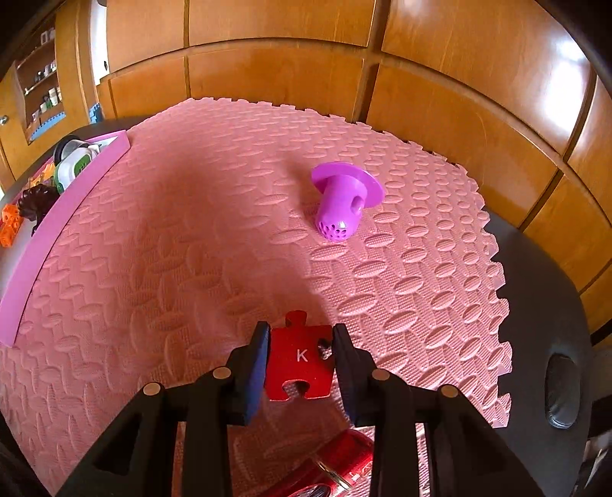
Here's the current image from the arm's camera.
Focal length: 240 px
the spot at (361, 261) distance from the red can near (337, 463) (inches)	5.1
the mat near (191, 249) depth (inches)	6.1
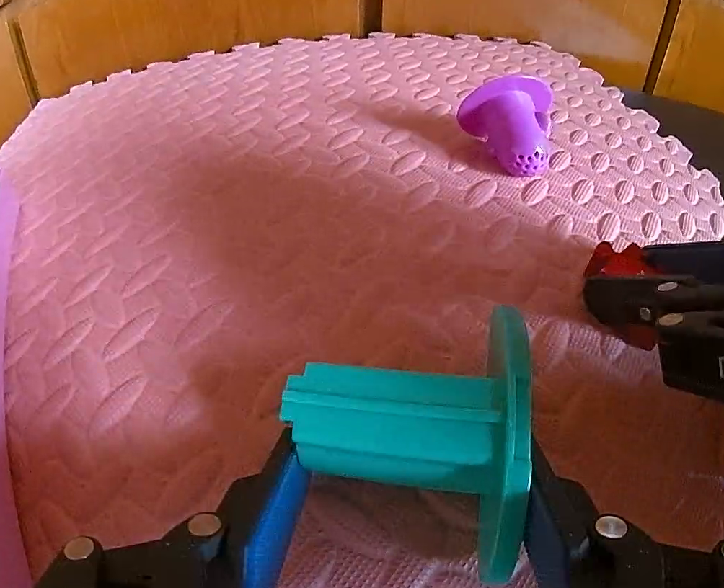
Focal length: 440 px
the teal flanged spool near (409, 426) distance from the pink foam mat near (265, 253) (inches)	4.5
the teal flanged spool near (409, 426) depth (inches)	3.7
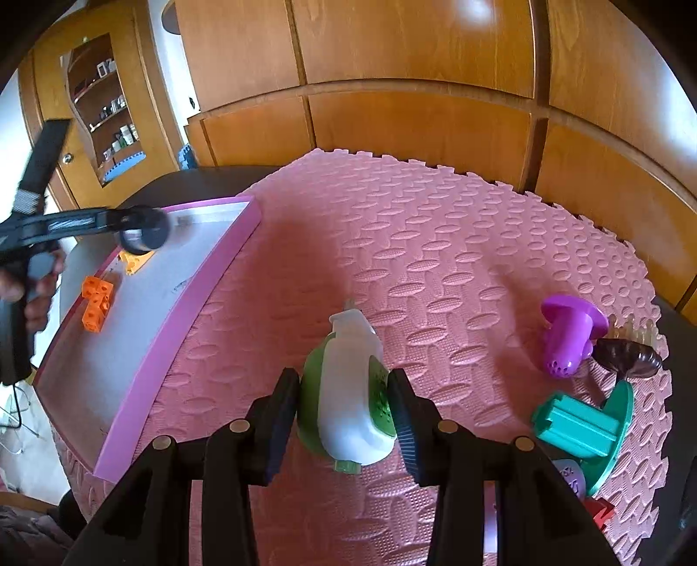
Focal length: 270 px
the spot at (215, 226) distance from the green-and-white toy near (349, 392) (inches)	10.6
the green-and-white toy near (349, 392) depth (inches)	4.0
